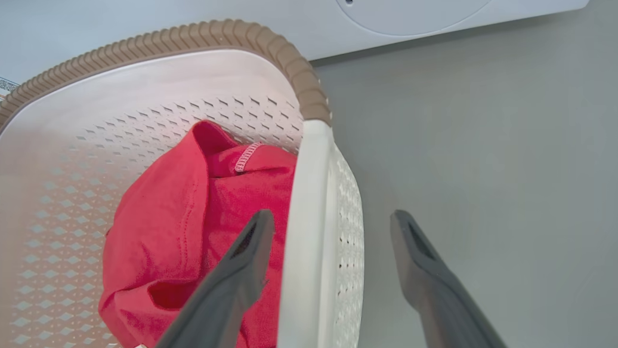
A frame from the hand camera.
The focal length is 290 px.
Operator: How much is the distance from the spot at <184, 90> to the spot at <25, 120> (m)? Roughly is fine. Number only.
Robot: 0.11
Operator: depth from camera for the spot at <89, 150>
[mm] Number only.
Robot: 235
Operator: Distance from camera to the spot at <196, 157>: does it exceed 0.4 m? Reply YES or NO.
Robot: NO
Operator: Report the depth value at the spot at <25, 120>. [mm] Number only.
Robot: 196
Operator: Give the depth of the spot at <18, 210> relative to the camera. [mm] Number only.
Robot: 220
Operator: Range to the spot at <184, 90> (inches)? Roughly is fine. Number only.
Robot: 7
